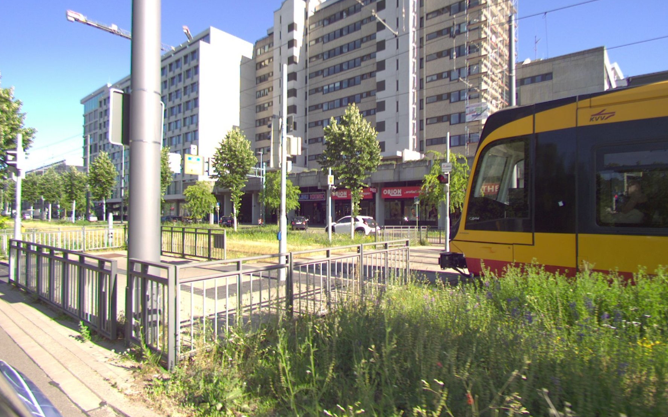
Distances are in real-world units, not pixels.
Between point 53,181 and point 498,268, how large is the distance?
60036 mm

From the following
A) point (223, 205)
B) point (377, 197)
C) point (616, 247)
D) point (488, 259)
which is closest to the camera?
point (616, 247)

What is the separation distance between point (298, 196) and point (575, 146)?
123 ft

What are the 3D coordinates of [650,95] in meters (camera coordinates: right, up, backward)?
(4.34, 1.52, -5.25)

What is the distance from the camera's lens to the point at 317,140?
206 ft

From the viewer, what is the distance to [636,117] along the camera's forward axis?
17.6 feet

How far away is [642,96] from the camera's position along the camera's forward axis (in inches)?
210

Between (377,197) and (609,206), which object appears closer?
(609,206)

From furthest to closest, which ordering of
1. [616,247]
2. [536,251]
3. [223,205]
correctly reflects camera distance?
1. [223,205]
2. [536,251]
3. [616,247]

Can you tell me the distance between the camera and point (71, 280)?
323 inches

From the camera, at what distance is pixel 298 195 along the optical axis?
42.2 metres

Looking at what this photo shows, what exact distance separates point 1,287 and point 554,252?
1042cm

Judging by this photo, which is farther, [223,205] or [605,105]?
[223,205]

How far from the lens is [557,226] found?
5.84m

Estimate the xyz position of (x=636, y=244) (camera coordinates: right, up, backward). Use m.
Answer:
(4.17, -0.49, -5.31)

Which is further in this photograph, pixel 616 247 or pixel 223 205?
pixel 223 205

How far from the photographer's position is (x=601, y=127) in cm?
560

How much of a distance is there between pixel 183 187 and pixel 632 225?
2510 inches

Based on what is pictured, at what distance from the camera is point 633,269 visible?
507cm

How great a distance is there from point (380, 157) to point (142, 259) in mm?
11998

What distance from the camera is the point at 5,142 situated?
15.7 m

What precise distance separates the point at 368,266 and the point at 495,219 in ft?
16.5

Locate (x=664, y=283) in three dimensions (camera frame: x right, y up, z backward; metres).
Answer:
(3.90, -0.86, -4.55)
